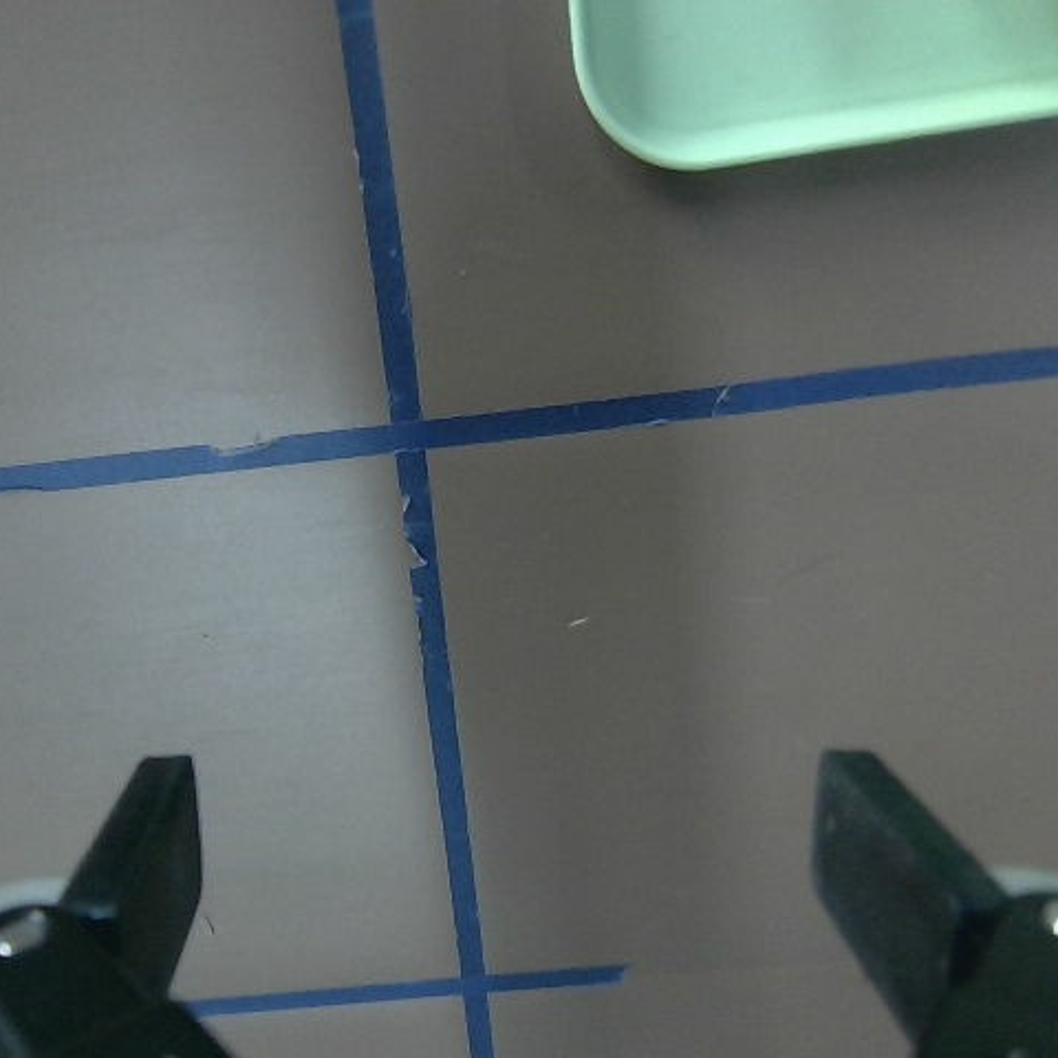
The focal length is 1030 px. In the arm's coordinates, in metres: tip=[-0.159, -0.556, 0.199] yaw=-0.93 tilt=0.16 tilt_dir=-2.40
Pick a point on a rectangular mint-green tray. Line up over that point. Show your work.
Rectangular mint-green tray: at (699, 82)
Where the gripper would land: (467, 441)
Error right in the image ≈ 0.066 m
Error up in the image ≈ 0.105 m
Image right, in the arm's axes = (cos(yaw), sin(yaw)) = (cos(-0.93), sin(-0.93)) = (0.598, -0.802)
Image up, in the arm's axes = (-sin(yaw), cos(yaw)) = (0.802, 0.598)
Move = error right * image right + error up * image up = 0.066 * (0.598, -0.802) + 0.105 * (0.802, 0.598) = (0.124, 0.010) m
Goal = tip + move = (-0.159, -0.556) + (0.124, 0.010) = (-0.035, -0.546) m
Distance to move = sqrt(0.124^2 + 0.010^2) = 0.124 m
Lined up already (within 0.02 m)? 0.124 >= 0.02, so no
